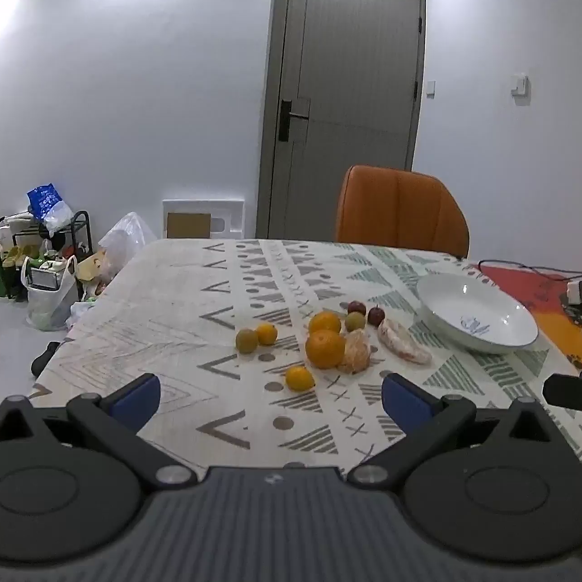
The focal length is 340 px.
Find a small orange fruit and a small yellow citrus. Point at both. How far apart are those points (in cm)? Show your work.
Small orange fruit: pixel (324, 344), depth ≈ 33.9 cm
Small yellow citrus: pixel (299, 378), depth ≈ 31.4 cm
Offset across the image ≈ 4.0 cm
Depth offset = 33.9 - 31.4 = 2.5 cm
Straight-line distance = √(offset across the image² + depth offset²) = √(4.0² + 2.5²) = 4.7 cm
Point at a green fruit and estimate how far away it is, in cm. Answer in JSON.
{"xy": [354, 319], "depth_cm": 40.9}
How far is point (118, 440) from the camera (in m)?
0.069
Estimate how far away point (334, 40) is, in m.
1.422
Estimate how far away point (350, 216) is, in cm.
86.4
